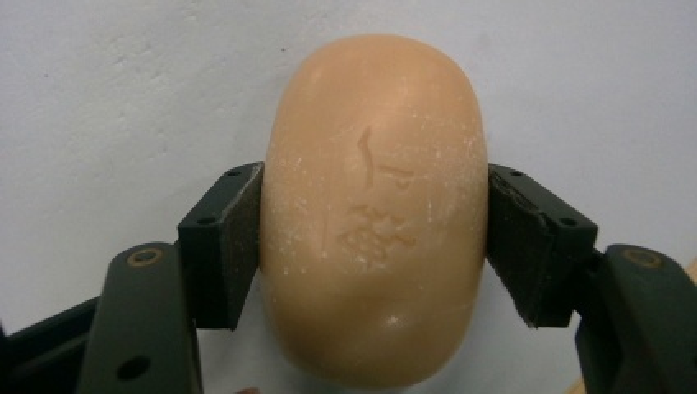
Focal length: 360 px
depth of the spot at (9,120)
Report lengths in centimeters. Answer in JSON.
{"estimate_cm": 10.8}
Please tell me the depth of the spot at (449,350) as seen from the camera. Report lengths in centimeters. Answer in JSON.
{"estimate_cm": 8.6}
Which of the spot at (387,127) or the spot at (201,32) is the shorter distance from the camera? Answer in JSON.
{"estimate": "spot at (387,127)"}
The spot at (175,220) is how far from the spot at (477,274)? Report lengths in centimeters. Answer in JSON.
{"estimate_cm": 8.7}
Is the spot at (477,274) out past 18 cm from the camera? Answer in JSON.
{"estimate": false}
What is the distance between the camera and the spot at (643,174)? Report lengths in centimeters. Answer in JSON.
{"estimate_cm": 11.6}
